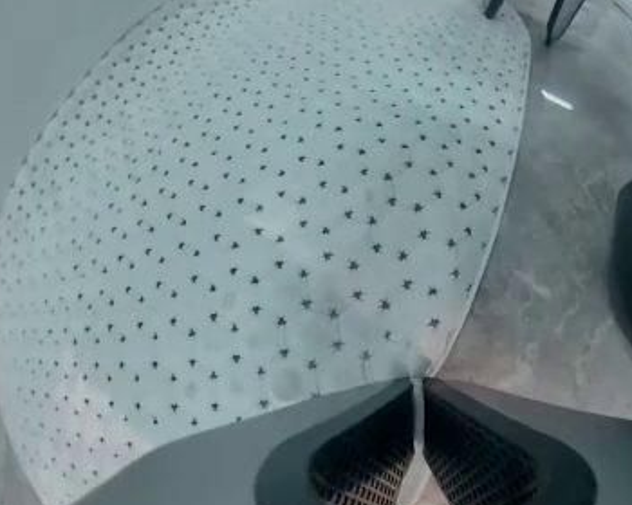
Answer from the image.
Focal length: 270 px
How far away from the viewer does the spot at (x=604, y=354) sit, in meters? roughly 0.090 m
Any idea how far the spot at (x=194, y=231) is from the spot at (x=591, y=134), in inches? roughly 11.6 in
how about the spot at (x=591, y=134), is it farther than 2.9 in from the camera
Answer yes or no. yes
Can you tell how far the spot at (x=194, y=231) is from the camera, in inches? roughly 6.5 in
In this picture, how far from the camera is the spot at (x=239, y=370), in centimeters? roughly 13.9 cm
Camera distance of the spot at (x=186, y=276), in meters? roughly 0.156 m
